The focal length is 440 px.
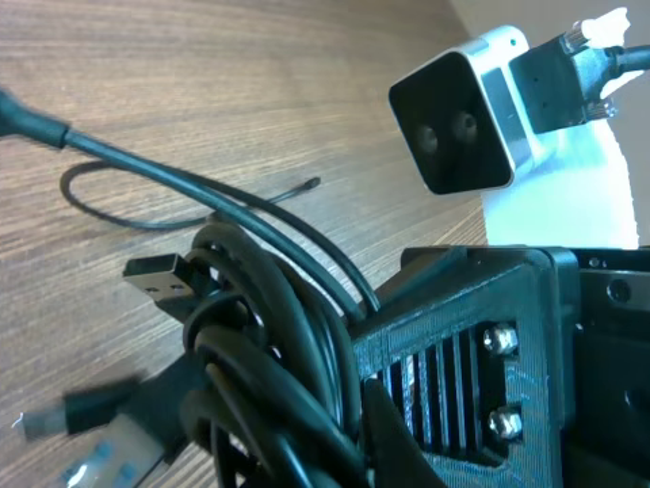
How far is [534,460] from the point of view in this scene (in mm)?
102

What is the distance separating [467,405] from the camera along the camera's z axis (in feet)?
0.35

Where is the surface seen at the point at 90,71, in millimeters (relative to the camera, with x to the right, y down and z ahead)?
(-139, -102, 266)

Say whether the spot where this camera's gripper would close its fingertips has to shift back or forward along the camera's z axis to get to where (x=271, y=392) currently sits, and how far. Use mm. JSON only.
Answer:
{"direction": "back", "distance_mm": 20}

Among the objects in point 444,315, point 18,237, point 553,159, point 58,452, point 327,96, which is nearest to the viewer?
point 444,315

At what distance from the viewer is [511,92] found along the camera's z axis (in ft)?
0.39

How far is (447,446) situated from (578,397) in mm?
36

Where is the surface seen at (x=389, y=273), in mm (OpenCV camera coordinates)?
(56, 25, 382)

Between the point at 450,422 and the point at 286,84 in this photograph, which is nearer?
the point at 450,422

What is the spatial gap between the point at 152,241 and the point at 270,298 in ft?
0.60

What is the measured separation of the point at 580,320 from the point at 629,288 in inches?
0.58

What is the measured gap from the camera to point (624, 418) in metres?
0.10

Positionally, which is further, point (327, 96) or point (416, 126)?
point (327, 96)

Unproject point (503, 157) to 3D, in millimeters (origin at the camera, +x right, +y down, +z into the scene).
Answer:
(52, -25, 124)

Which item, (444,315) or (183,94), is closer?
(444,315)

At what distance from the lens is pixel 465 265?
0.12 m

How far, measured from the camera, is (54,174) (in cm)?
23.1

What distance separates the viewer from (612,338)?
0.330 ft

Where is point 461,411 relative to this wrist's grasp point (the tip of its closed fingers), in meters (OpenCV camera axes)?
(0.029, 0.007, 0.011)

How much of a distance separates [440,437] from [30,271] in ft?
0.64

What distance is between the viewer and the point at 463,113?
12.8 cm

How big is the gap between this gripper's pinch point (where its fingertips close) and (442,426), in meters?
0.03

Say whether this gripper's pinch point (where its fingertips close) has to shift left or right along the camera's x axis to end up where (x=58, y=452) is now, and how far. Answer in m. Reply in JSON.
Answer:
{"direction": "left", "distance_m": 0.116}

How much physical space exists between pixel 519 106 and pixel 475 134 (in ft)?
0.05

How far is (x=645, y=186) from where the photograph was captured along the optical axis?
2.368 ft

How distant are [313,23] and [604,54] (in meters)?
0.39

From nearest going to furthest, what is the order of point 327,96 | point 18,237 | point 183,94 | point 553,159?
point 553,159, point 18,237, point 183,94, point 327,96
